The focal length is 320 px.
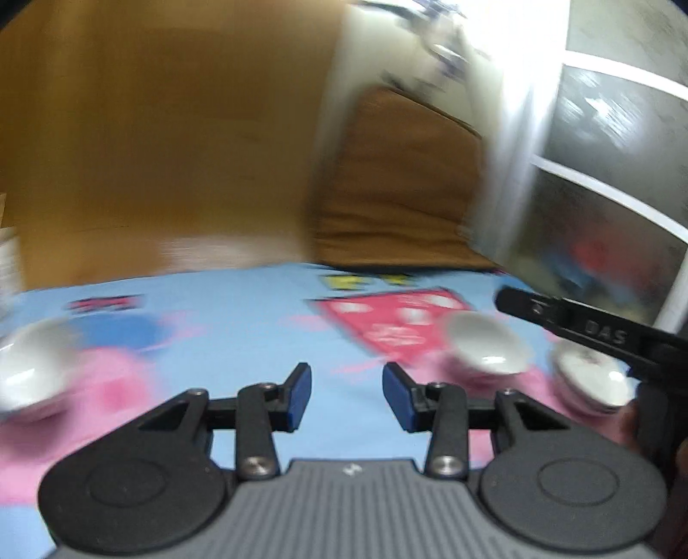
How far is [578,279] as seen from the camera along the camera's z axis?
21.79 inches

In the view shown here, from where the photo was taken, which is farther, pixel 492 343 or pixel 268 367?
pixel 492 343

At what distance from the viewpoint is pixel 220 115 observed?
0.337 m

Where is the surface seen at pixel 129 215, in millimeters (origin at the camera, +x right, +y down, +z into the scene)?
(-291, -103, 335)

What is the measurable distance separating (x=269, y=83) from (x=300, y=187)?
0.542 ft

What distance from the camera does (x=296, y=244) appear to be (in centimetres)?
48.2

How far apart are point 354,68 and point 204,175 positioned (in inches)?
10.45

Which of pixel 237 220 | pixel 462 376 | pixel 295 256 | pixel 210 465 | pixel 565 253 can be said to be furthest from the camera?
pixel 565 253

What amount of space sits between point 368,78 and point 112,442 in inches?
20.12

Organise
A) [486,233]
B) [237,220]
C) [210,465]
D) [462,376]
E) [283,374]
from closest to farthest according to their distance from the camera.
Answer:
1. [210,465]
2. [283,374]
3. [462,376]
4. [237,220]
5. [486,233]

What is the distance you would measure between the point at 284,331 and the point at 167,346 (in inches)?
4.33

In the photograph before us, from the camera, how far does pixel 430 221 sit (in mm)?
599

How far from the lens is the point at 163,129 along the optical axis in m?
0.307

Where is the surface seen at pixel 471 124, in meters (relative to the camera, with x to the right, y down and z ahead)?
(0.243, -0.347, 0.556)

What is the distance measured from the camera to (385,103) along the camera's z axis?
423mm

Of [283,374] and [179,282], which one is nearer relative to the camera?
[283,374]

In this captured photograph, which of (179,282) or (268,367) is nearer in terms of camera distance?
(268,367)

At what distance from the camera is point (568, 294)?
58.0cm

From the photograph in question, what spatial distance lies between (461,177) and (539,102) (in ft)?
0.939

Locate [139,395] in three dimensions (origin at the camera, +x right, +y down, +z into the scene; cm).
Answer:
(-15.3, 7.3, 18.5)

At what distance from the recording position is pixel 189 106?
30.8 centimetres

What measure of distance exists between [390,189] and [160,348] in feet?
1.380

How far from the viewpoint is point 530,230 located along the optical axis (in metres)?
0.638
